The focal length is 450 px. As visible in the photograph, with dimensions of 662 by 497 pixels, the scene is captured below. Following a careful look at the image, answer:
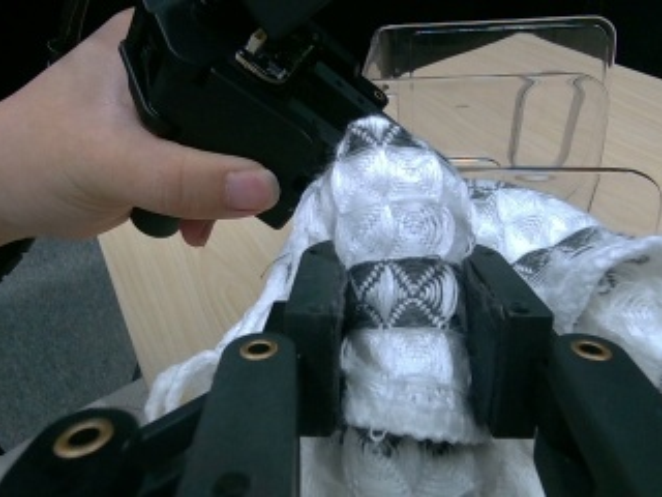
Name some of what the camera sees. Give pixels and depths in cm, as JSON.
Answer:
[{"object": "cloth", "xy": [406, 295], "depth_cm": 8.3}]

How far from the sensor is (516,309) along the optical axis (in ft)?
0.23

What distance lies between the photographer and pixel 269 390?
0.06 metres

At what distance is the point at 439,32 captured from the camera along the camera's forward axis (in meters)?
0.28

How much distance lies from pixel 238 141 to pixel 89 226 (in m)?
0.07

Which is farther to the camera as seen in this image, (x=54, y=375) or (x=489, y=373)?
(x=54, y=375)

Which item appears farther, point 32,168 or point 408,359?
point 32,168

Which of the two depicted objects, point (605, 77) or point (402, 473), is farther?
point (605, 77)

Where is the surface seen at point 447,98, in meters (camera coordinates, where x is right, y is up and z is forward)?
(0.081, 0.103, 0.305)

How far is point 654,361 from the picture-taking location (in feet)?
0.28

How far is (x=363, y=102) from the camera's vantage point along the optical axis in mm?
176

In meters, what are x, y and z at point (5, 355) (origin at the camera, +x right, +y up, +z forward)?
(-0.786, -0.258, 1.130)

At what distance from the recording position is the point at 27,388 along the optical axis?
41.78 inches

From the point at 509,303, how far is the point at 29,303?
56.75 inches

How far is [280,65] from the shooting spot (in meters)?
0.15

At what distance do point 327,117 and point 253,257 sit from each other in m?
0.19

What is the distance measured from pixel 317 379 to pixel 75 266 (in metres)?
1.45

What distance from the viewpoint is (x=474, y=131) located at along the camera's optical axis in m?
0.32
